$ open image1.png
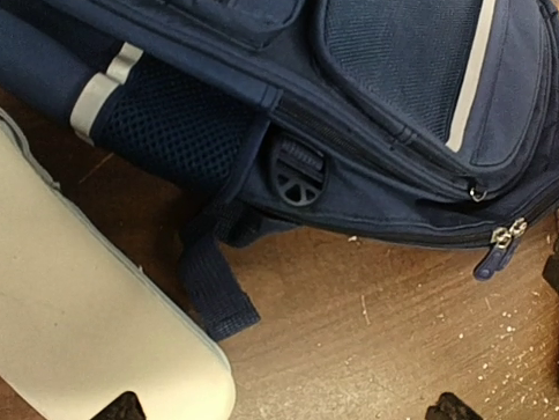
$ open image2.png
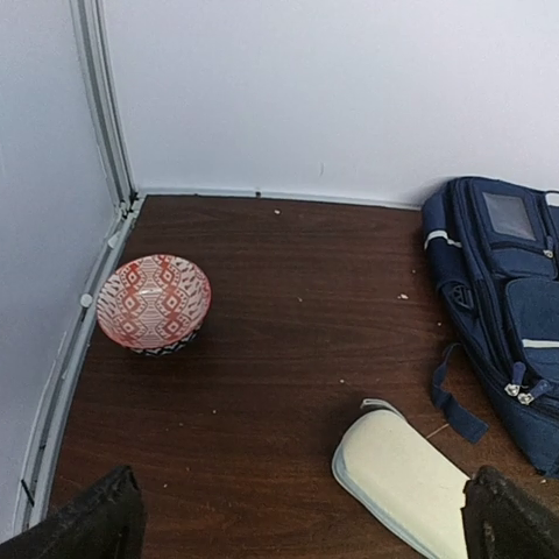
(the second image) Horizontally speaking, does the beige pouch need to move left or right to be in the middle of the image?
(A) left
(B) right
(A)
